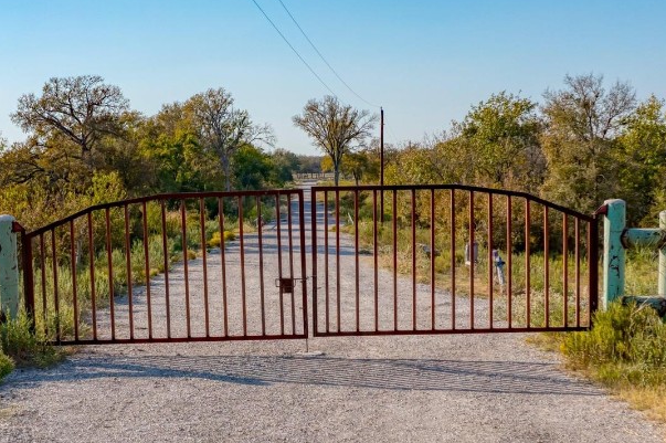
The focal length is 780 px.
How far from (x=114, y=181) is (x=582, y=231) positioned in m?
12.7

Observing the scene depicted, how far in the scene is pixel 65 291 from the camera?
1122 centimetres

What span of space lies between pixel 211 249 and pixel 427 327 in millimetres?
13323

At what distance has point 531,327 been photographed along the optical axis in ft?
27.8

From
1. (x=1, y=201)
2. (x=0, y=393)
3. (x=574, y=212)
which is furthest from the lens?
(x=1, y=201)

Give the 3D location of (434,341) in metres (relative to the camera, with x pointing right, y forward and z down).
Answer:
(1.09, 8.47, 1.31)

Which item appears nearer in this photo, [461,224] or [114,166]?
[461,224]

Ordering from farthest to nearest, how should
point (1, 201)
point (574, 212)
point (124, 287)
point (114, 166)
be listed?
point (114, 166) → point (1, 201) → point (124, 287) → point (574, 212)

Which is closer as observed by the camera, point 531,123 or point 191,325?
point 191,325

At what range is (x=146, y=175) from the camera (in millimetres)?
33975

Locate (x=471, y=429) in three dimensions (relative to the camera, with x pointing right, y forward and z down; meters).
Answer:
(0.97, 5.55, 1.47)

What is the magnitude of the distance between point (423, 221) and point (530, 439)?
18.8m

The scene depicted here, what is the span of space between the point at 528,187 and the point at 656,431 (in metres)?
24.0

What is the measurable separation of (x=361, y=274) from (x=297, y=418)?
10.1m

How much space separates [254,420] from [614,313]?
12.3 feet

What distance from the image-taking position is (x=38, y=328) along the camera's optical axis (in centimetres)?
772

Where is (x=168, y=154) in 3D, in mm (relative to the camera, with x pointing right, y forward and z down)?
(-10394, 49174, -4219)

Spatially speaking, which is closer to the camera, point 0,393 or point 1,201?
point 0,393

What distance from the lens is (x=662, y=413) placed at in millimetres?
5685

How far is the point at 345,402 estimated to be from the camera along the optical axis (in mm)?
6211

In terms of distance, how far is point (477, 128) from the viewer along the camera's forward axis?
48.5 m

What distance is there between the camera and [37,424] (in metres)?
5.51

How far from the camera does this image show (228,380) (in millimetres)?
6866
